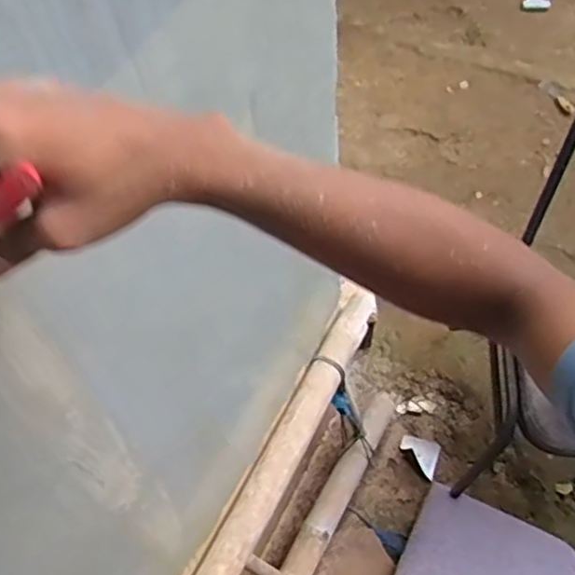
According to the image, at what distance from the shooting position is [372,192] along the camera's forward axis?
0.401 m

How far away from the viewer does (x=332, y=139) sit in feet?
3.256

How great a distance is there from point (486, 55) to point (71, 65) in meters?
2.281

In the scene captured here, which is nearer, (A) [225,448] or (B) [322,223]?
(B) [322,223]

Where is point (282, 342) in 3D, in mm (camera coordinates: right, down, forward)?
(-8, 102, 1244)

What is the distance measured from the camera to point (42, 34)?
18.14 inches

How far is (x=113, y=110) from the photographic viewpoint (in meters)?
0.343

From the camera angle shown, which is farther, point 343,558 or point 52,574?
point 343,558

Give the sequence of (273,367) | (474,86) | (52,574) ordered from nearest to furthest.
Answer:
(52,574)
(273,367)
(474,86)

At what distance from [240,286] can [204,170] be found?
0.780m

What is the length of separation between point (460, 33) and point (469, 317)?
2.440 metres

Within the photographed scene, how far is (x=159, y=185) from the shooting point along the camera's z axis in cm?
35.0

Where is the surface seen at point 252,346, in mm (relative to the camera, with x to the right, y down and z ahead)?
(-60, 102, 1170)

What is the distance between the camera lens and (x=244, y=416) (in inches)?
45.28

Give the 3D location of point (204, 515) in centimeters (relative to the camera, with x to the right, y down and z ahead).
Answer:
(-13.5, 37.2, 109.0)

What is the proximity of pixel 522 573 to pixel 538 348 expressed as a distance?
1282 millimetres

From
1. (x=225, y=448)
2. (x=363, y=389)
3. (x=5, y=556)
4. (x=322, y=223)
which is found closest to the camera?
(x=322, y=223)

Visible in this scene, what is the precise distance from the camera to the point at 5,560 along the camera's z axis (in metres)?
0.626

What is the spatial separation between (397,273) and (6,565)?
0.473 meters

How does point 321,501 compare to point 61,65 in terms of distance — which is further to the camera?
point 321,501

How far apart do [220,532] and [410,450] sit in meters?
0.682

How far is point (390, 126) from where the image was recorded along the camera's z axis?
2.343 metres

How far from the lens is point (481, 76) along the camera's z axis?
2.435 meters
